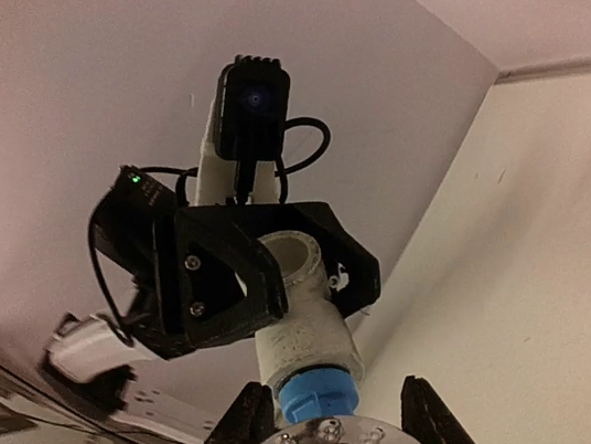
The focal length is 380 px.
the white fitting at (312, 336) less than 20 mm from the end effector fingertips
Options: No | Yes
No
